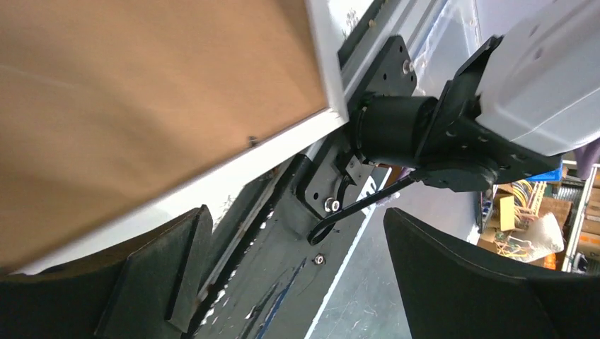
For the fingers to line up with the brown backing board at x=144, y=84, the hand should shift 8 cm to the left.
The gripper's remaining advance to be level with the brown backing board is 6 cm.
